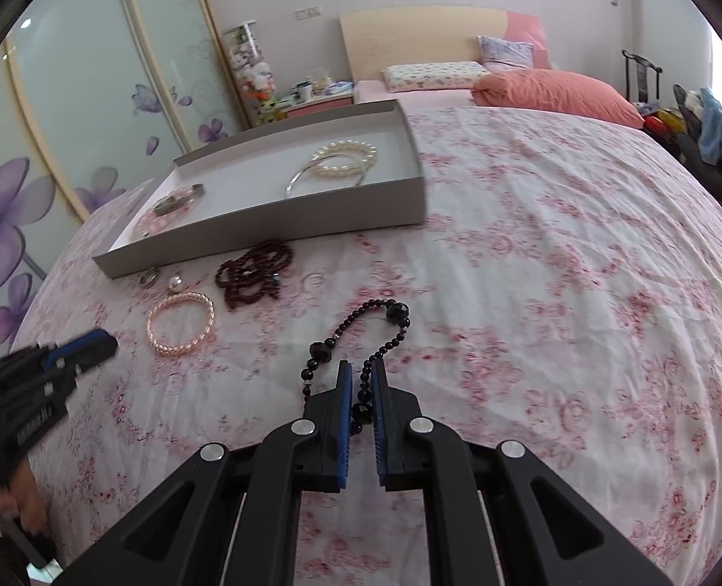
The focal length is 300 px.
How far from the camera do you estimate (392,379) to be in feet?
0.41

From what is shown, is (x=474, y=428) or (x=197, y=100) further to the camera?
(x=197, y=100)

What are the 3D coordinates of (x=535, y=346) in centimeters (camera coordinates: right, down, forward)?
(8.2, 2.5, 12.0)

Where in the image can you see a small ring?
(149, 276)

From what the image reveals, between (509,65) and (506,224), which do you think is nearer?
(506,224)

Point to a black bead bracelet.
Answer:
(362,338)

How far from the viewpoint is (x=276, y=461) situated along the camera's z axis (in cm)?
6.2

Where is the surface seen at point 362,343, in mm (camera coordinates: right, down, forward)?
(1, 24, 141)

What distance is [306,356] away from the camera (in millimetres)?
141

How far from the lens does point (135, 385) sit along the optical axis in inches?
5.74

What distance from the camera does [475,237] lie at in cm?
17.2

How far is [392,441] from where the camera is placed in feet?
0.24

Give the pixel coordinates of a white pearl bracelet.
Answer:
(345,159)

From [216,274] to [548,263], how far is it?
21.4 centimetres

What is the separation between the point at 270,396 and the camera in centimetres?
13.0

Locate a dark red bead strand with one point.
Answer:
(254, 276)

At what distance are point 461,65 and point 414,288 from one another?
2.02 m

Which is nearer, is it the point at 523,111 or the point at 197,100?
the point at 523,111

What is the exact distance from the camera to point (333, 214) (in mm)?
179

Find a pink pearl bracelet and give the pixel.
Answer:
(180, 324)

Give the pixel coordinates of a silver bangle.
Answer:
(324, 178)

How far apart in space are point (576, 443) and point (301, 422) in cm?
11.1

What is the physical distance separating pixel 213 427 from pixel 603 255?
0.25m
